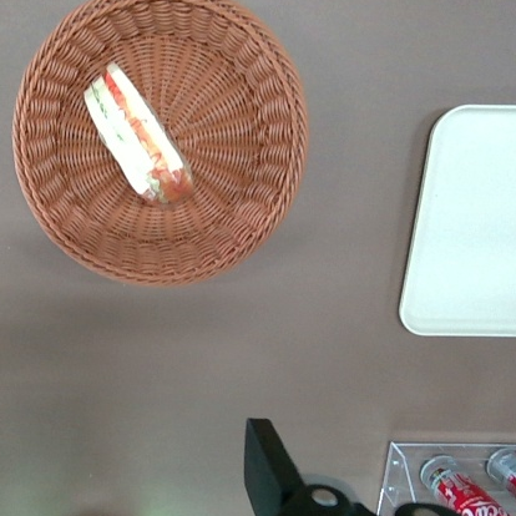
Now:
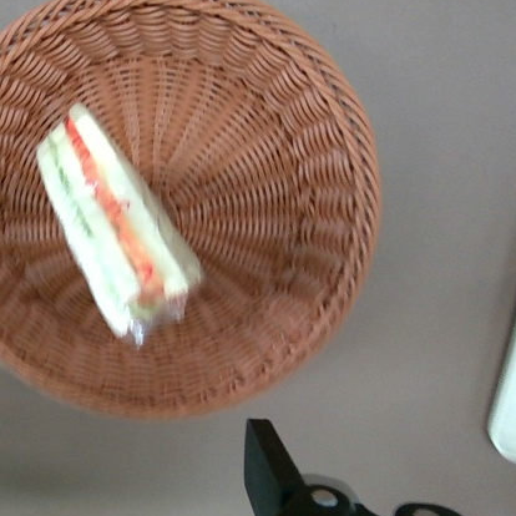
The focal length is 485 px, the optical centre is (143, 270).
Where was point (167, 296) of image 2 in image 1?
[170, 170]
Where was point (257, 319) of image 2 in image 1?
[230, 219]
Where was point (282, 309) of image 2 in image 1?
[246, 211]
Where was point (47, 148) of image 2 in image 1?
[92, 92]
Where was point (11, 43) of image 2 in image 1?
[74, 21]
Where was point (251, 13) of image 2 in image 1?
[223, 5]
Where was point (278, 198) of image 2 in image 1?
[244, 133]
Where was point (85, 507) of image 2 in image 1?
[104, 374]
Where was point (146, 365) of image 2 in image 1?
[152, 251]
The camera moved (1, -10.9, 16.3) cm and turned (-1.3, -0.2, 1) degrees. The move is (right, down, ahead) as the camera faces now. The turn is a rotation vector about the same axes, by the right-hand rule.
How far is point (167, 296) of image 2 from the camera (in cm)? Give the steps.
In image 1: (170, 170)
Lens distortion: small
Corrected for the turn = (170, 170) rotated by (1.3, 0.2, -1) degrees = (170, 158)
Disparity in y = 158 - 296 = -138 px
Pixels from centre = 158 - 270 = -112 px
Depth = (focal length × move down - pixels from centre × move ahead) / disparity = (485 × (-10.9) - (-112) × 16.3) / (-138) = (-5286.5 - (-1825.6)) / (-138) = -3460.9 / (-138) = 25.1 cm
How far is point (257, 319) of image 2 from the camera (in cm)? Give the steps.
In image 1: (230, 219)
Lens distortion: small
Corrected for the turn = (230, 219) rotated by (1.3, 0.2, -1) degrees = (231, 206)
Disparity in y = 206 - 319 = -113 px
Pixels from centre = 206 - 270 = -64 px
Depth = (focal length × move down - pixels from centre × move ahead) / disparity = (485 × (-10.9) - (-64) × 16.3) / (-113) = (-5286.5 - (-1043.2)) / (-113) = -4243.3 / (-113) = 37.6 cm
